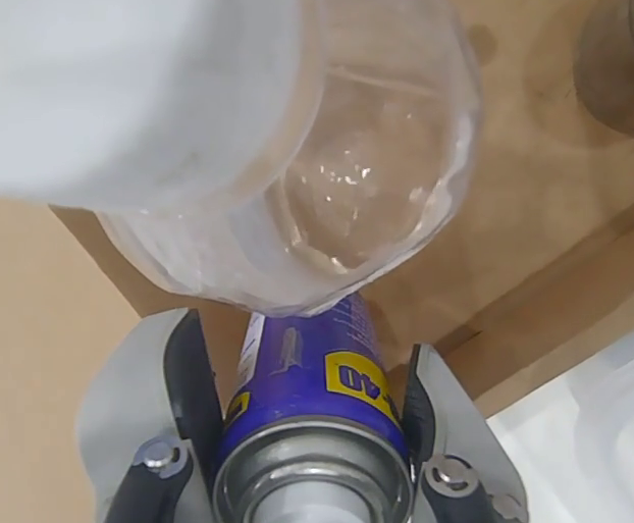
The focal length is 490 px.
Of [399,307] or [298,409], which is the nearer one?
[298,409]

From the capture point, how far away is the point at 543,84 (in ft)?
0.63

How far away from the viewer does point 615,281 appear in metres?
0.15

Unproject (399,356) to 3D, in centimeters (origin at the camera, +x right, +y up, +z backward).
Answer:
(3.6, -4.2, -21.3)

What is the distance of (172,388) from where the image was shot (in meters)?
0.11

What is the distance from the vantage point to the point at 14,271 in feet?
0.61

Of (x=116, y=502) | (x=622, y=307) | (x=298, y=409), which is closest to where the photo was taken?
(x=116, y=502)

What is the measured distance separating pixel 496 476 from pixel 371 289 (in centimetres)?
12.5

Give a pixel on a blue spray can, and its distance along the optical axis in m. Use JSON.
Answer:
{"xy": [311, 445], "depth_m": 0.096}

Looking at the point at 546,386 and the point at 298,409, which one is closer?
the point at 298,409

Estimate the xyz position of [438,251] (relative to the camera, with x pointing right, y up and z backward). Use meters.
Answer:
(0.050, 0.004, -0.205)

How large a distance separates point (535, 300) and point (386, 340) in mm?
62

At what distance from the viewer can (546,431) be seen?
0.20m

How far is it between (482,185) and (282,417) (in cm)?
13.8

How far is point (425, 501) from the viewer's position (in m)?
0.09

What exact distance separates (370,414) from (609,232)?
0.14 m

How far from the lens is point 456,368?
7.11 inches

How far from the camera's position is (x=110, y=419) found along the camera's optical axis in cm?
10.3
